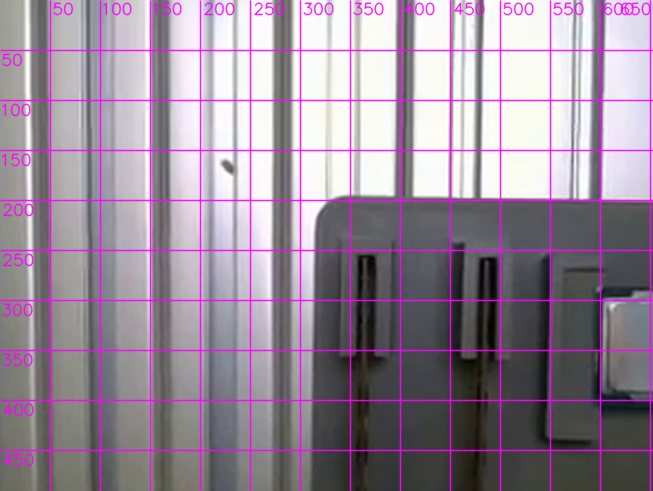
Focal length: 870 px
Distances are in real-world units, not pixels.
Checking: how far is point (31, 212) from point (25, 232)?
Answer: 0.7 cm
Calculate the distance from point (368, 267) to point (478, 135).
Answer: 5.8 cm
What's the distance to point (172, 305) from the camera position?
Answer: 28.8 cm
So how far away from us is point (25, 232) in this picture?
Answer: 29.1 cm
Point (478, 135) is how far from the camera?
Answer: 28.6 cm
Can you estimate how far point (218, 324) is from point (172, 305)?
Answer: 1.7 cm
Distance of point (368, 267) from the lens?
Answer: 27.0 cm
